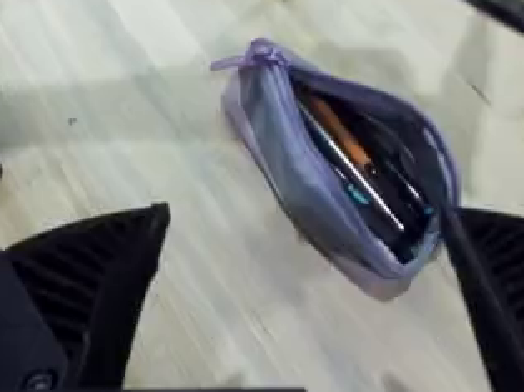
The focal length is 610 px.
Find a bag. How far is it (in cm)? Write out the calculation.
Pixel: (275, 72)
Edge pixels: (243, 55), (436, 247)
Apparent size = sqrt((436 - 243)^2 + (247 - 55)^2) = 272 px
Physical size: about 20.8 cm
Depth = focal length * physical size / apparent size = 610 * 20.8 / 272 = 46.6 cm
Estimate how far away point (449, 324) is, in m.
0.466
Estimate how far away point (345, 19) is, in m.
0.573
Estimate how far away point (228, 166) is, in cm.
50.9
